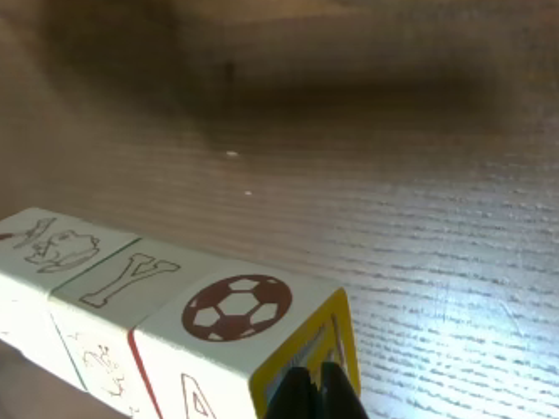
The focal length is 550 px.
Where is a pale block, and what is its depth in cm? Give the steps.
Pixel: (257, 320)
Endpoints: (158, 406), (342, 293)
Apparent size = √((342 − 158)² + (406 − 293)²) = 216 px
Real size ≈ 4.4 cm
Distance from the camera = focal length × real size / apparent size = 550 × 4.4 / 216 = 11.2 cm
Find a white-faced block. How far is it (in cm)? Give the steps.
Pixel: (41, 247)
Endpoints: (5, 340), (53, 212)
Apparent size = √((53 − 5)² + (340 − 212)²) = 137 px
Real size ≈ 3.8 cm
Distance from the camera = focal length × real size / apparent size = 550 × 3.8 / 137 = 15.3 cm
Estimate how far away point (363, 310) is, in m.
0.201
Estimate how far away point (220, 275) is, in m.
0.122
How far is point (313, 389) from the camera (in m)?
0.084
